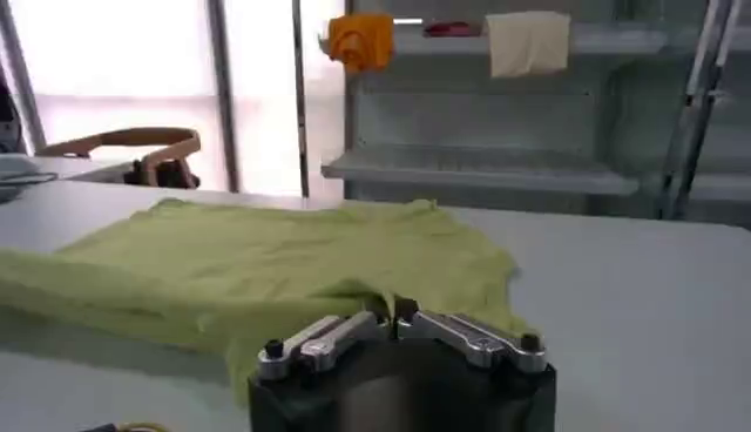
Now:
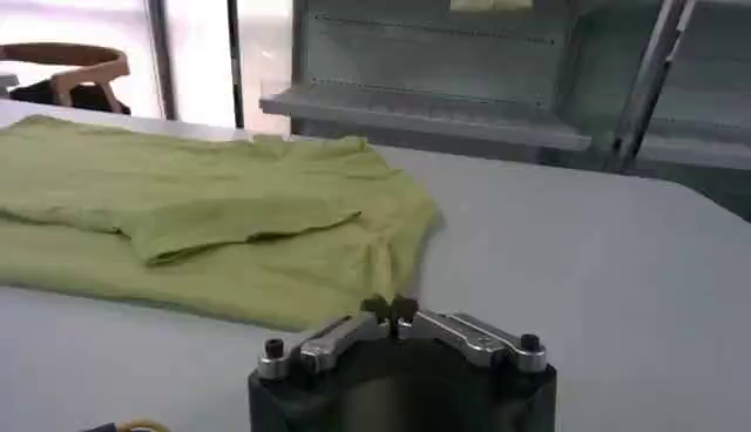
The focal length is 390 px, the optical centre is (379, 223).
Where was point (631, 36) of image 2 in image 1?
[667, 83]
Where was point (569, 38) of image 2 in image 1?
[605, 89]
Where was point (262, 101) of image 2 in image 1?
[323, 167]
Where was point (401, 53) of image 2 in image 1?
[445, 115]
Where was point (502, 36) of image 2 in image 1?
[539, 93]
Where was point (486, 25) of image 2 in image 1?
[523, 84]
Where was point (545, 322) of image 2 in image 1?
[628, 354]
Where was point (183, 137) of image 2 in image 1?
[284, 209]
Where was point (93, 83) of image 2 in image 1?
[172, 160]
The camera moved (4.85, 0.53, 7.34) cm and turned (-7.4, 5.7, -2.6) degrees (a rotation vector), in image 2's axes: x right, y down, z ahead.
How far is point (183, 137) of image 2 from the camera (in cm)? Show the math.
Match in image 1: (284, 209)
Lens distortion: small
With the camera's turn undone = (284, 209) rotated by (7.4, -5.7, 2.6) degrees = (242, 151)
Disparity in x = 242 − 183 = 59 px
Pixels from centre = 242 − 379 = -137 px
Depth = (focal length × move right − pixels from centre × move ahead) ÷ disparity = (390 × 4.85 − (-137) × 7.34) ÷ 59 = (1891.5 − (-1005.58)) ÷ 59 = 2897.08 ÷ 59 = 49.1 cm
